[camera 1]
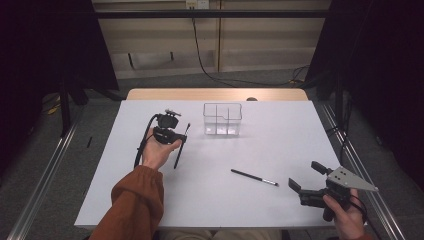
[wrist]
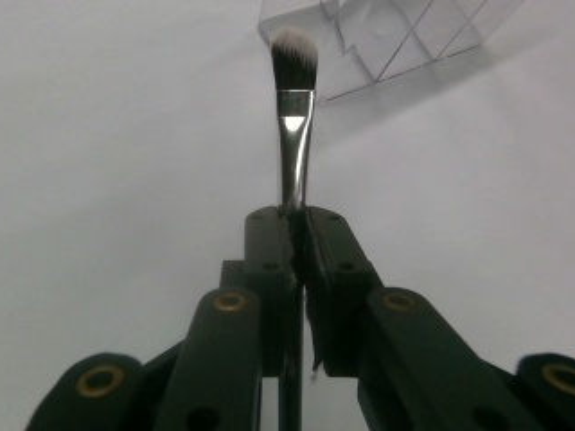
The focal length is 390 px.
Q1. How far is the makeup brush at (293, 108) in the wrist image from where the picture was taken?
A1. 8.4 centimeters

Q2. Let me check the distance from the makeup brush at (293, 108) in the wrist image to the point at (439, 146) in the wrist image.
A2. 14.7 centimeters

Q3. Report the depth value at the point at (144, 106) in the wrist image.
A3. 17.7 centimeters

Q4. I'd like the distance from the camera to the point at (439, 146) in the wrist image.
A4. 20.9 centimeters

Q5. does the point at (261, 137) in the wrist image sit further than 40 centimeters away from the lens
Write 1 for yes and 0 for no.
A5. 0

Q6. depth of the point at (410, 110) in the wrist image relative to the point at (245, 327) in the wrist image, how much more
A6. 14.9 centimeters

